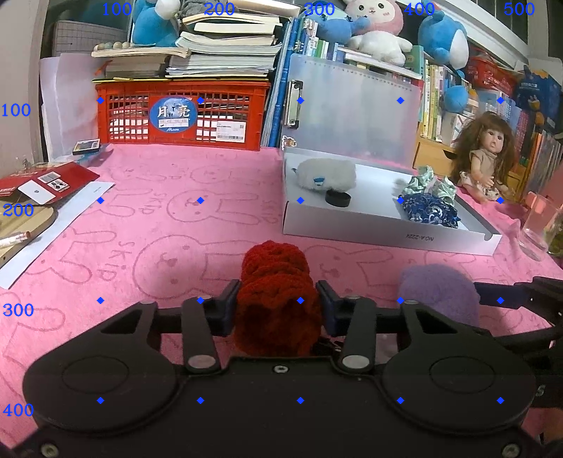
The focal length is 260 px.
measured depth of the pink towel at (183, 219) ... 10.2 inches
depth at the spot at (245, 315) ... 4.7 inches
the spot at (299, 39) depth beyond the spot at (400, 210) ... 3.5 inches
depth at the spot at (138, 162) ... 15.3 inches
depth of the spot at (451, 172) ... 23.4 inches
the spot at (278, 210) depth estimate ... 12.0 inches
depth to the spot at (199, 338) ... 2.8 inches
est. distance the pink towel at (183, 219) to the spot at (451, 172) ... 26.4 inches
